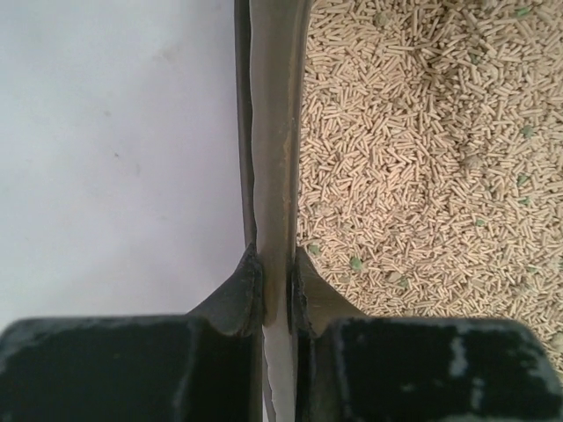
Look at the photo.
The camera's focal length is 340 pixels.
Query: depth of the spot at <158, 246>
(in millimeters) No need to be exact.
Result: 251 millimeters
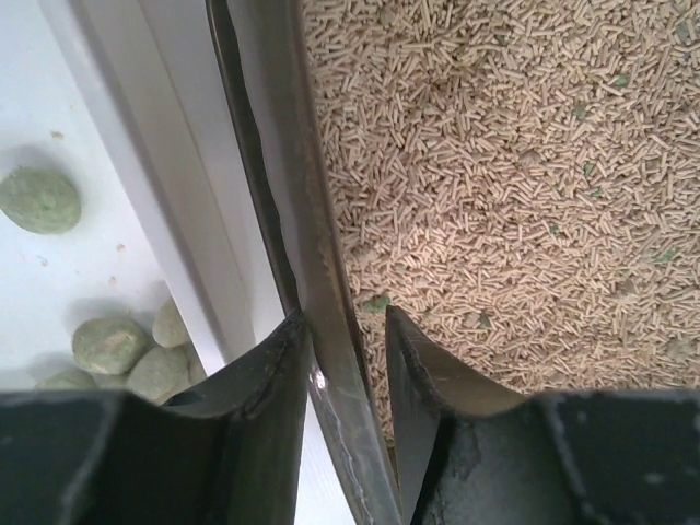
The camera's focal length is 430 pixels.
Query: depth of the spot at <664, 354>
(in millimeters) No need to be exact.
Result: 197 millimeters
